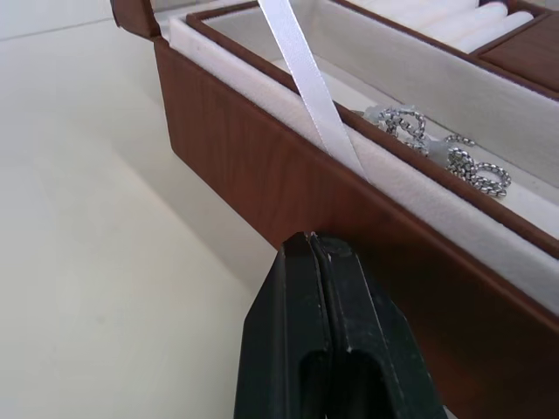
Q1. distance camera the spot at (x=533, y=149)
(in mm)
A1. I'd estimate 110 mm.

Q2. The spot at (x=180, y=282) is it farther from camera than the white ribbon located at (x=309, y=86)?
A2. Yes.

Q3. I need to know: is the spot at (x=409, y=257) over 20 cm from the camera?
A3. No.

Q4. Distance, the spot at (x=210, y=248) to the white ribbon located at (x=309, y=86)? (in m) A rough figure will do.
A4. Close to 0.07 m.

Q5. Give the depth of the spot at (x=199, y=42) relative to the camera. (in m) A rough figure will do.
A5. Depth: 0.10 m.

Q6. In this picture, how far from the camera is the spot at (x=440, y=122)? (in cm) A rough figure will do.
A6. Somewhere near 13 cm.

